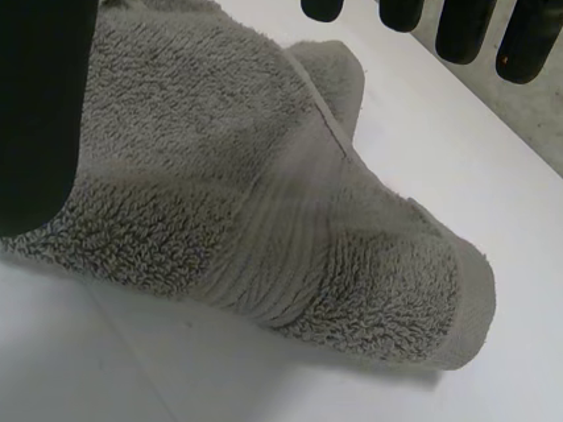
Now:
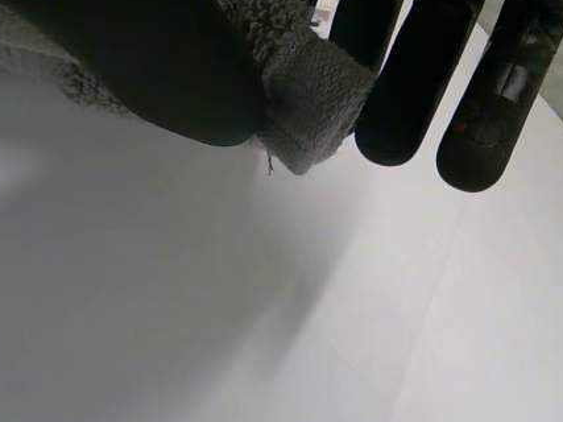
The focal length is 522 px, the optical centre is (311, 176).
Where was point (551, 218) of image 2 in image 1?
out of view
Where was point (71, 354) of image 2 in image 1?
out of view
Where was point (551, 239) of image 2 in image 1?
out of view
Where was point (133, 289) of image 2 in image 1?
out of view
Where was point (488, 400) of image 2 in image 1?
out of view
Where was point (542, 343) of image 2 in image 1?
out of view
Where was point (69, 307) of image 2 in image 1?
out of view
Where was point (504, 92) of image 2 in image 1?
moved
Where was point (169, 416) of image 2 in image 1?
out of view
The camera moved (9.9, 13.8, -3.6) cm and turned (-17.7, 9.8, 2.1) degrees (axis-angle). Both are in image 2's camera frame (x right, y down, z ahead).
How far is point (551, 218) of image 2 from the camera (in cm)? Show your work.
In image 1: out of view, so can't triangulate
Depth by eye ≈ 45.4 cm
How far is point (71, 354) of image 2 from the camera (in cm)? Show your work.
In image 1: out of view, so can't triangulate
Depth by eye ≈ 14.7 cm
